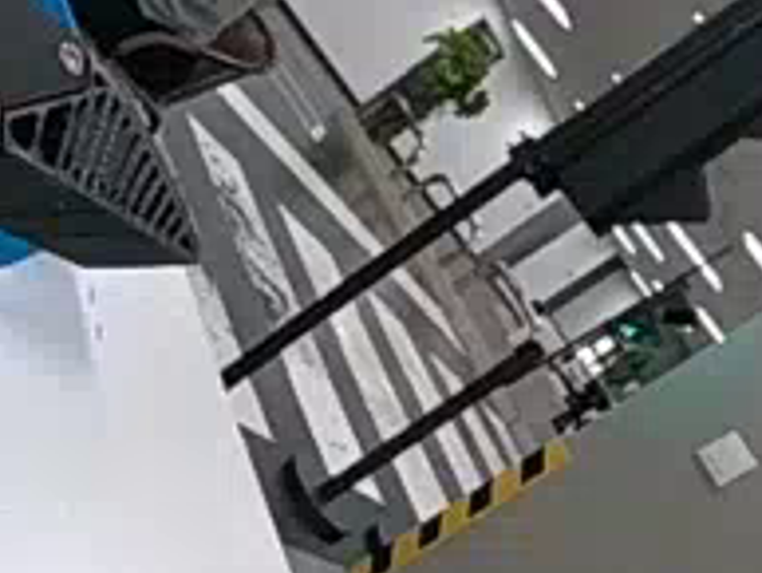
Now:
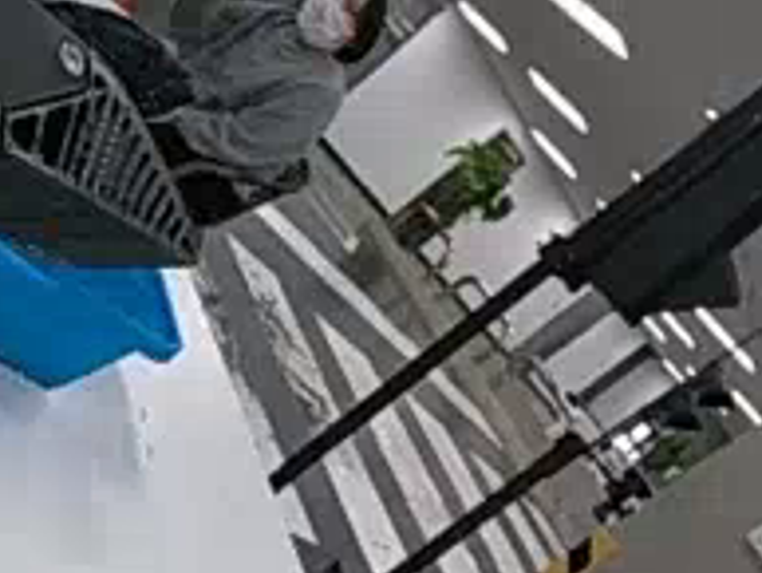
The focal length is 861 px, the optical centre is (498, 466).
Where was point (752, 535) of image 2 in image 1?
[702, 452]
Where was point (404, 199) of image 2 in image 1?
[376, 87]
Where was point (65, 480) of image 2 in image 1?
[12, 358]
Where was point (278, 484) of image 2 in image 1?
[233, 378]
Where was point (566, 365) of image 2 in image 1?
[533, 272]
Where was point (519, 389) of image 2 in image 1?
[485, 293]
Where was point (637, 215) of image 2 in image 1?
[614, 120]
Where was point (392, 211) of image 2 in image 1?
[363, 100]
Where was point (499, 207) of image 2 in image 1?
[474, 102]
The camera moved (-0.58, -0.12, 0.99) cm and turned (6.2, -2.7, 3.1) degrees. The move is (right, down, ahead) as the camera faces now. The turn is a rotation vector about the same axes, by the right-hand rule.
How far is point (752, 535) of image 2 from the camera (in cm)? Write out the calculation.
In image 1: (702, 452)
Lens distortion: small
Corrected for the turn = (702, 452) rotated by (-6.2, 2.7, -3.1) degrees = (748, 533)
Parallax in x = 748 - 752 = -4 px, too small to triangulate
Depth by eye ≈ 234.4 cm
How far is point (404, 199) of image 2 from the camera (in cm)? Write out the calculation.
In image 1: (376, 87)
Lens distortion: small
Corrected for the turn = (376, 87) rotated by (-6.2, 2.7, -3.1) degrees = (404, 201)
Parallax in y = 201 - 199 = 2 px, too small to triangulate
Depth by eye ≈ 762.4 cm
